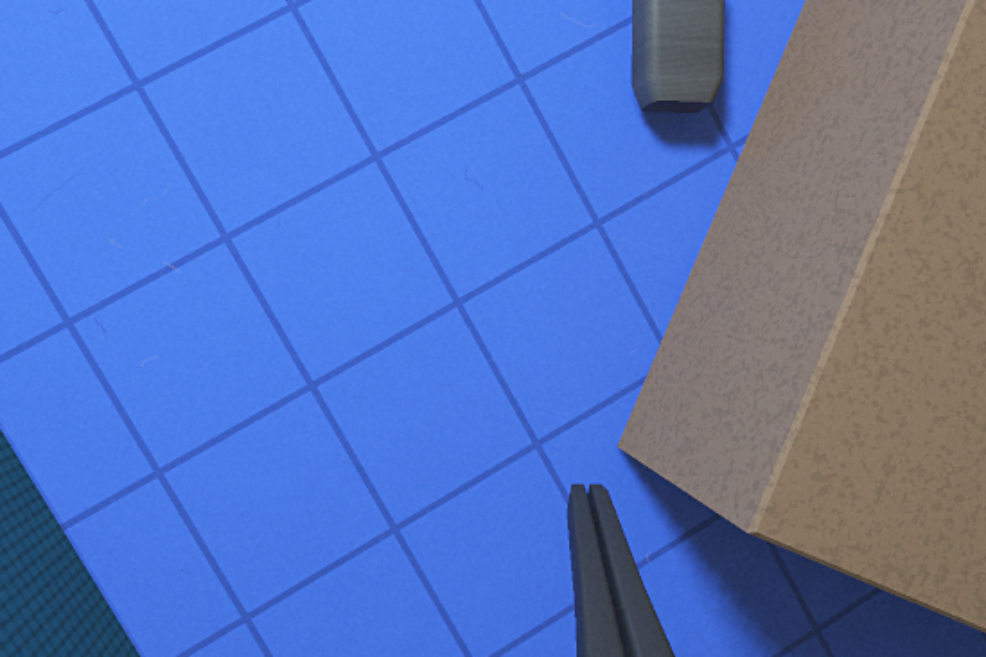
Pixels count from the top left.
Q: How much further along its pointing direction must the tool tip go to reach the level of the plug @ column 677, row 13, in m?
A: 0.10 metres
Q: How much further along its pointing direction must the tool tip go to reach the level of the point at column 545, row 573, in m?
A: 0.04 metres
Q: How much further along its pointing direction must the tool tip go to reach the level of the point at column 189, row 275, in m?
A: 0.07 metres
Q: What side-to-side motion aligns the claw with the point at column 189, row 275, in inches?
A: 3 inches to the left
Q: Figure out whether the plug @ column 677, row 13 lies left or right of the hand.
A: Right
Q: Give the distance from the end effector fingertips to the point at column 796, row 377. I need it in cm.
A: 5 centimetres
